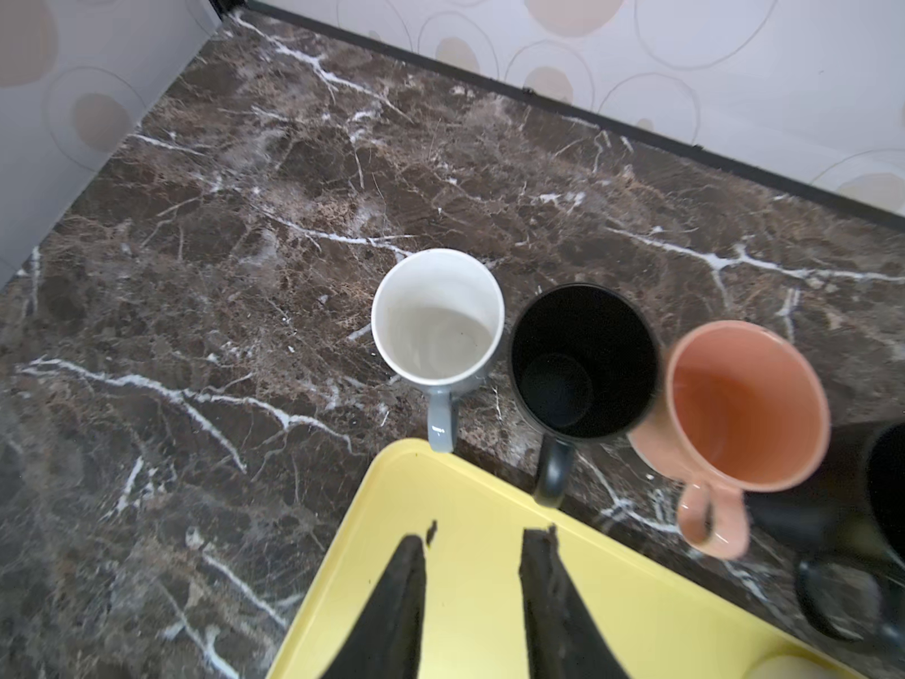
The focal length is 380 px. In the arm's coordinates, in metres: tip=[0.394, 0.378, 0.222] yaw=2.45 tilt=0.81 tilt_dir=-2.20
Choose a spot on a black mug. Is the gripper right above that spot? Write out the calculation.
Black mug: at (582, 352)
Spot straight below the gripper: (485, 502)
Offset right in the picture ≈ 0.077 m
Offset up in the picture ≈ 0.103 m
Picture right, in the arm's axes = (cos(yaw), sin(yaw)) = (cos(2.45), sin(2.45)) = (-0.770, 0.638)
Picture up, in the arm's axes = (-sin(yaw), cos(yaw)) = (-0.638, -0.770)
Move = offset right * picture right + offset up * picture up = 0.077 * (-0.770, 0.638) + 0.103 * (-0.638, -0.770) = (-0.125, -0.030) m
Goal = tip + move = (0.394, 0.378) + (-0.125, -0.030) = (0.269, 0.348) m
Distance to move = sqrt((-0.125)^2 + (-0.030)^2) = 0.129 m
Lined up (within 0.02 m)? 0.129 >= 0.02, so no
